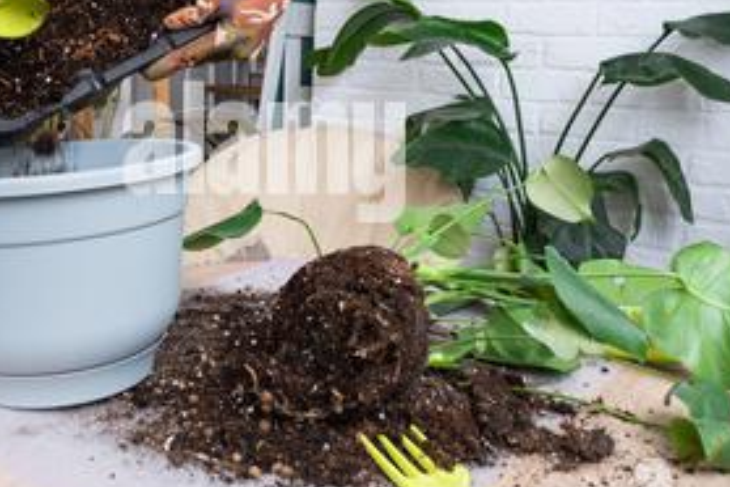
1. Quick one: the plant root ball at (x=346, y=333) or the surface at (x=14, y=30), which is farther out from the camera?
The surface at (x=14, y=30)
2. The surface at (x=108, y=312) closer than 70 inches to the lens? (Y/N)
Y
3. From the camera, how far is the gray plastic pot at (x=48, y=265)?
31 inches
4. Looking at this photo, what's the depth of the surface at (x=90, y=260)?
32 inches
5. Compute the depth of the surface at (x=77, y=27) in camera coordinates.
38 inches
